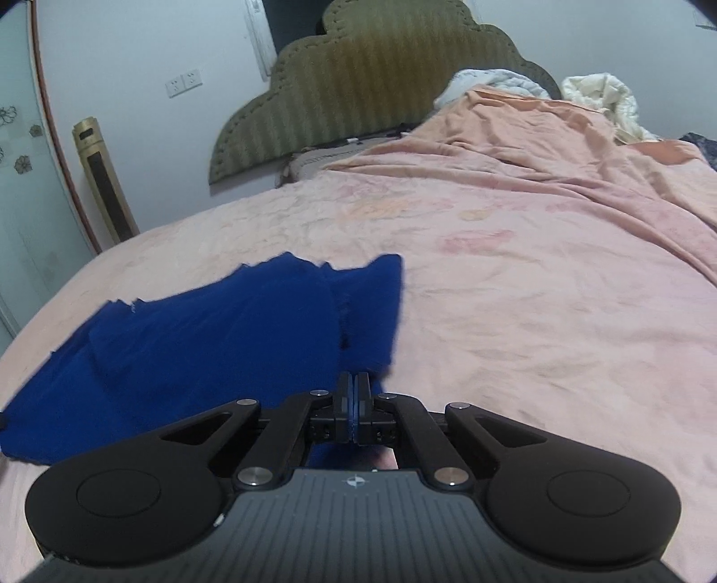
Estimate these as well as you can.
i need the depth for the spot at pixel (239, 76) 122.1 centimetres
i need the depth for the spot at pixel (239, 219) 61.1 centimetres
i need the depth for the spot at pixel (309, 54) 120.7 centimetres
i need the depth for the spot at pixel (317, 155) 123.5 centimetres
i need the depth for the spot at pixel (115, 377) 22.5 centimetres
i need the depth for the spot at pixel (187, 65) 111.6 centimetres
